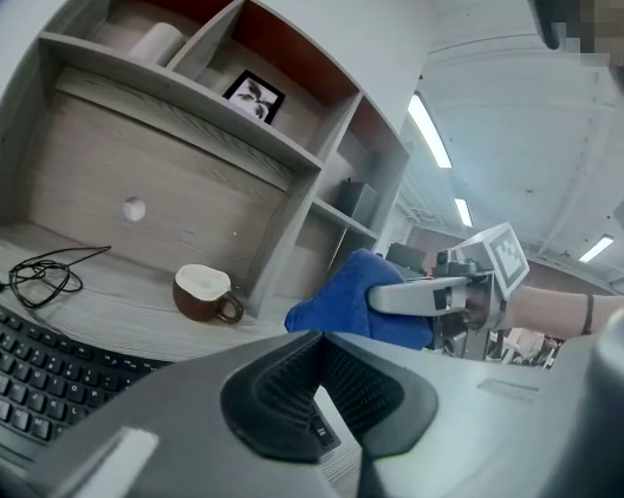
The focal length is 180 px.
From where this photo was taken, how far away is the spot at (179, 274) (cm)?
=> About 26.2 centimeters.
Camera-wise, the spot at (169, 293) or the spot at (238, 157), which is closer?
=> The spot at (169, 293).
Is it the spot at (408, 197) or the spot at (167, 243) that's farther from the camera?
=> The spot at (408, 197).
Find the depth of the spot at (457, 283). Answer in cm.
=> About 13.8 centimeters.
Please tell me the depth of the spot at (398, 107) as seen from the camera. Answer in cm.
=> About 58.0 centimeters.
How far is the spot at (398, 107) away from the spot at (238, 157) (cm)?
=> About 70.1 centimeters.
